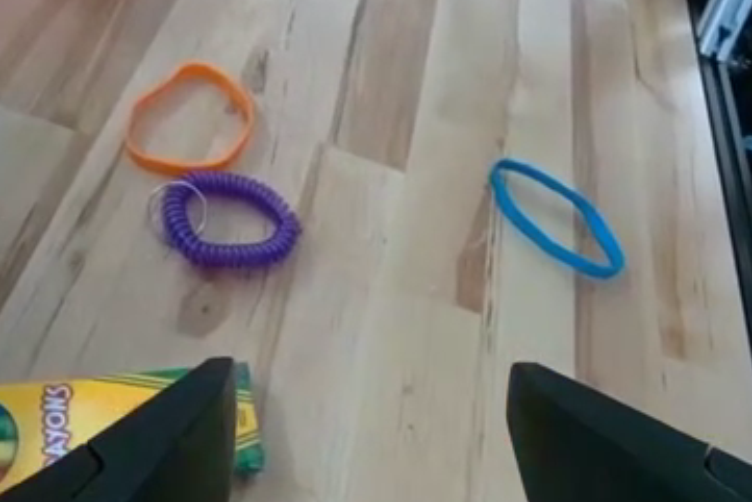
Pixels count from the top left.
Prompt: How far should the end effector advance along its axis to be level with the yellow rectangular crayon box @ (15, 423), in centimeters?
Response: 7.5 centimeters.

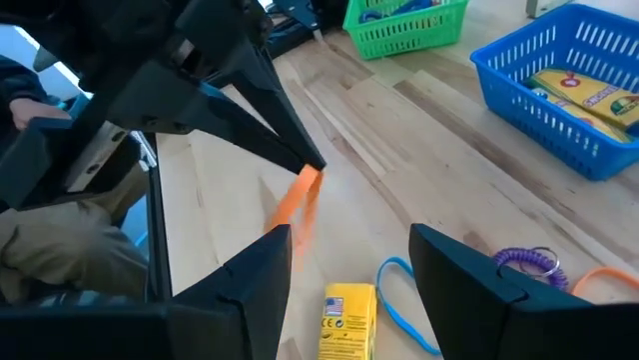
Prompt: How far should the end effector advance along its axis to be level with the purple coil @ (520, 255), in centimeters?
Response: 9.6 centimeters.

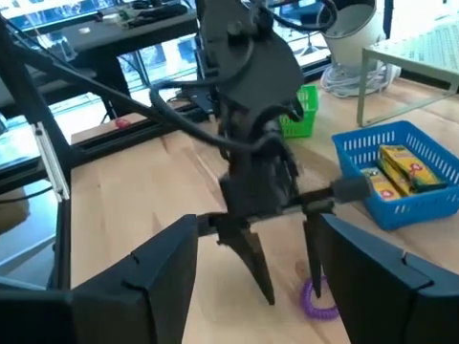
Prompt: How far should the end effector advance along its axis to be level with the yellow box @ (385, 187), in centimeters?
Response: 25.8 centimeters.

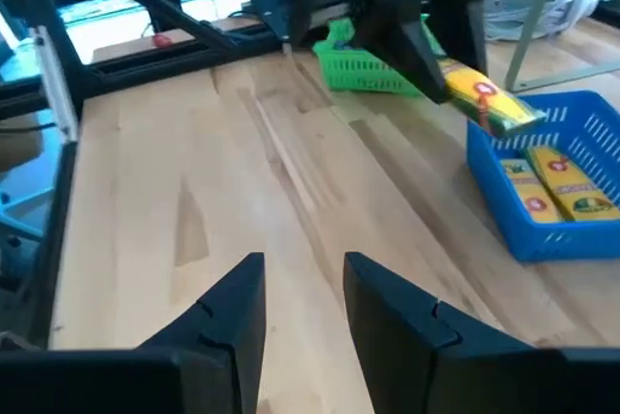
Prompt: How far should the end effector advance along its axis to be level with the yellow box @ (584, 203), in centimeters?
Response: 18.7 centimeters.

